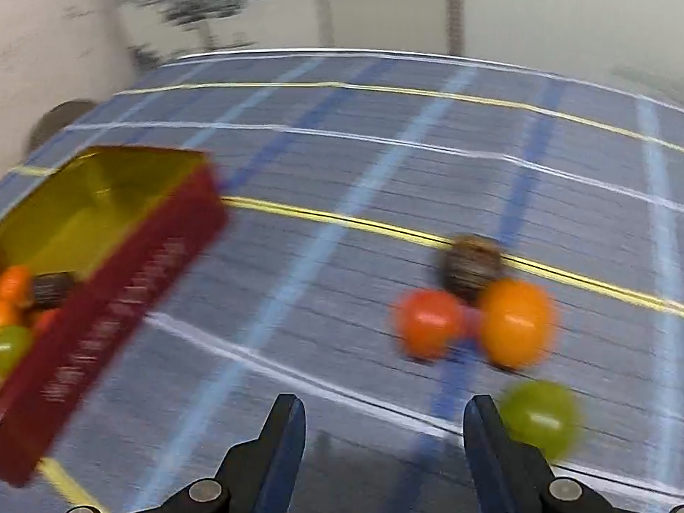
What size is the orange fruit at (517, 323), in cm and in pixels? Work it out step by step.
Real span: about 3.8 cm
Edges: (516, 369), (518, 280)
Span in the image = sqrt((518 - 516)^2 + (369 - 280)^2) = 89 px
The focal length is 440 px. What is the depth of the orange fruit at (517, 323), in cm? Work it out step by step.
Depth = focal length * real span / span in the image = 440 * 3.8 / 89 = 18.8 cm
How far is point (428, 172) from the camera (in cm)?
30.7
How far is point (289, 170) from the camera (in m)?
0.326
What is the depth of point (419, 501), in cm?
15.7
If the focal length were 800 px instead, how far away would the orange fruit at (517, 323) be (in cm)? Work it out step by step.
Depth = focal length * real span / span in the image = 800 * 3.8 / 89 = 34.2 cm
